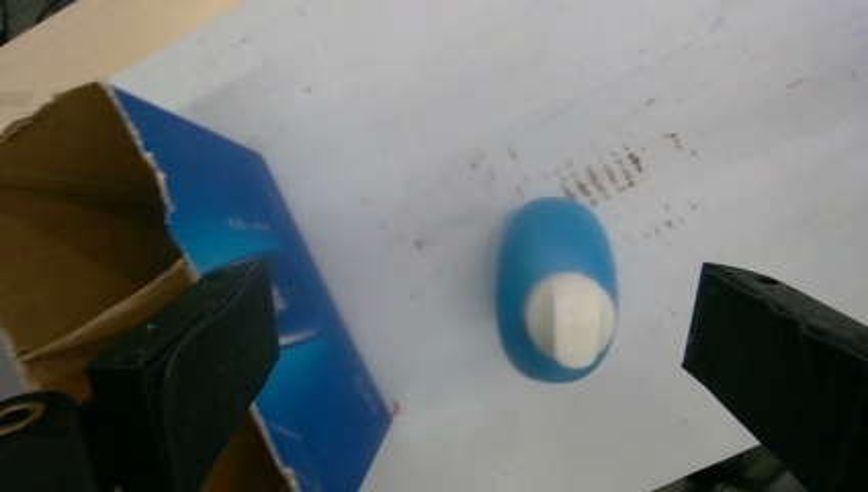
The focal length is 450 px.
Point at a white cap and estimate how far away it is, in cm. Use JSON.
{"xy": [570, 318], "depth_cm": 15.9}
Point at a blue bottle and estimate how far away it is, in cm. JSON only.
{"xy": [555, 277], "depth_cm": 17.1}
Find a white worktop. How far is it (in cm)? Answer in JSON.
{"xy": [430, 101], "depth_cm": 35.6}
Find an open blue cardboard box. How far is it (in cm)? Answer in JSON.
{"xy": [228, 197], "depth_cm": 27.2}
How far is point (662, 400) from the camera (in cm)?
34.8
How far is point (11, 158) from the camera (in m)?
0.228
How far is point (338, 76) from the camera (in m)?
0.361
